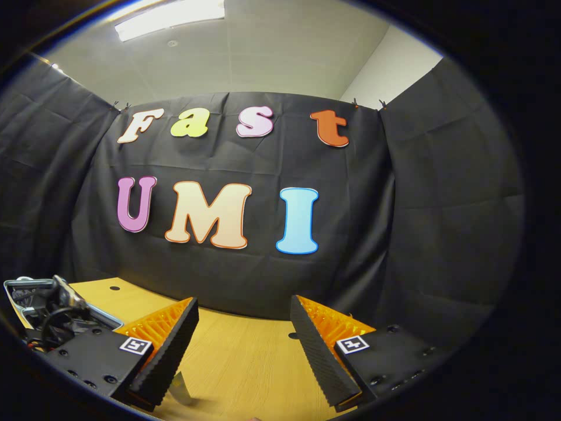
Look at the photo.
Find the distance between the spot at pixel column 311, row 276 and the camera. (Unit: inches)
Estimated at 28.8 inches.
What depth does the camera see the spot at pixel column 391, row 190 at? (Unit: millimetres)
It's about 849 millimetres away.
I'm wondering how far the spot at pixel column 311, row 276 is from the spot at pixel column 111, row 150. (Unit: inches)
That's roughly 55.1 inches.
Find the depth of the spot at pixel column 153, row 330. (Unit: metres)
The depth is 0.072 metres.
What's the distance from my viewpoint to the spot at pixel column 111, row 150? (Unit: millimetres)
758 millimetres.
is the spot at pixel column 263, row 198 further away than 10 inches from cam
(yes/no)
yes
